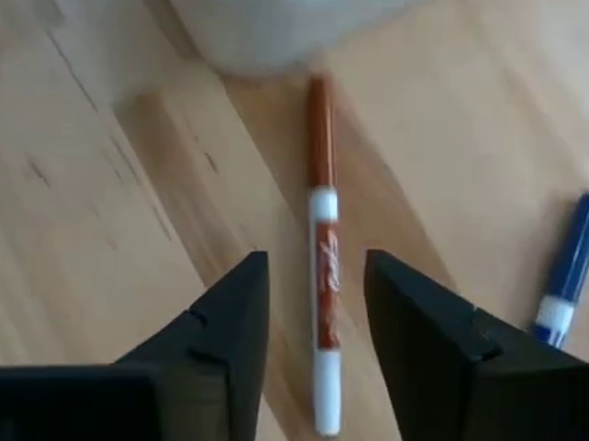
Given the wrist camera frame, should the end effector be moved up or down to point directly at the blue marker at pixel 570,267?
down

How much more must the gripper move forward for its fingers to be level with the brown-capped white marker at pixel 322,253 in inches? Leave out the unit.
2

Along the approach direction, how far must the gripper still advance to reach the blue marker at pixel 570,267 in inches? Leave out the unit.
2

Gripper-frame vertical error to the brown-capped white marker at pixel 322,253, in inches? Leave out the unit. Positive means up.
-1

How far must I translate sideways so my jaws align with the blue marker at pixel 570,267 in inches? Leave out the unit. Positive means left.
-4

